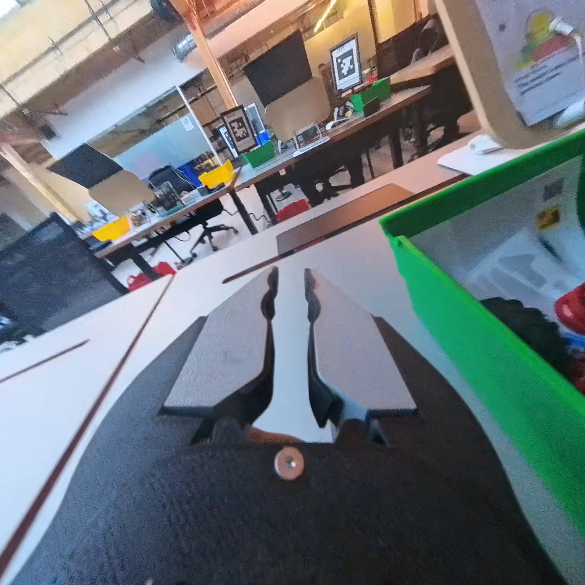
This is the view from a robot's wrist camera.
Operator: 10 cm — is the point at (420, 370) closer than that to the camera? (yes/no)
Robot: yes
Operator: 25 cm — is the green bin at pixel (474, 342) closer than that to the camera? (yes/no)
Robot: yes
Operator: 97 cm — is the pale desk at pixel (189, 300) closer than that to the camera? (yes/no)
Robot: yes
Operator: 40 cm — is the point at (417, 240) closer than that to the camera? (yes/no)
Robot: yes
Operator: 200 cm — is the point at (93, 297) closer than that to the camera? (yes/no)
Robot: yes
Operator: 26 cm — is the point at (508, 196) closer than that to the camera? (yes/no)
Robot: yes
